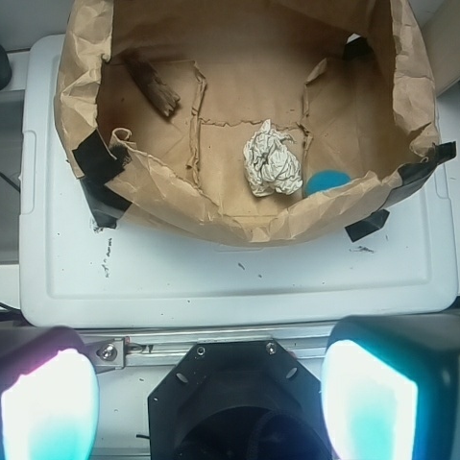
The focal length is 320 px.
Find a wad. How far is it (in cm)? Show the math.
Position in the image: (270, 159)
Endpoints: (268, 119), (275, 191)
Span in the image = sqrt((275 - 268)^2 + (191 - 119)^2) = 72 px
Actual span ≈ 6.0 cm
Distance from the camera = focal length * actual span / span in the image = 320 * 6.0 / 72 = 26.7 cm
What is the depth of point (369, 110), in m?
0.288
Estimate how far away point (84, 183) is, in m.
0.198
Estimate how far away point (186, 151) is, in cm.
29.5
